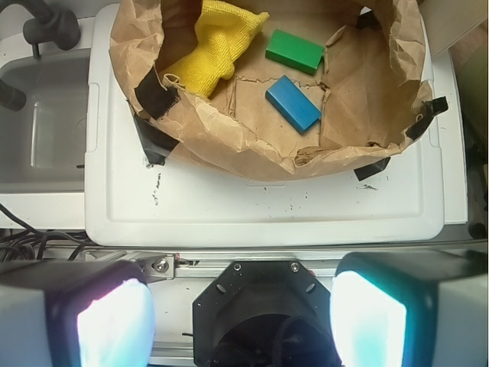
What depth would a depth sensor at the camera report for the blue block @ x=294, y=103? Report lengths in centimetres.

27.4 cm

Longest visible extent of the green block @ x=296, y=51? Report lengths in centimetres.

6.2 cm

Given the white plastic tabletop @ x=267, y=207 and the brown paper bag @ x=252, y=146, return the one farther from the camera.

the white plastic tabletop

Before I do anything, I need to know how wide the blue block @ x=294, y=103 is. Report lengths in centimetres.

3.2 cm

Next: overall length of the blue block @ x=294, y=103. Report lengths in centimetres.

6.2 cm

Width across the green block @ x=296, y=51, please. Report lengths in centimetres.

3.3 cm

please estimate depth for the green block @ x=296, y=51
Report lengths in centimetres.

27.3 cm

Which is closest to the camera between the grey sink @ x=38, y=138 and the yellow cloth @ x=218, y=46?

the yellow cloth

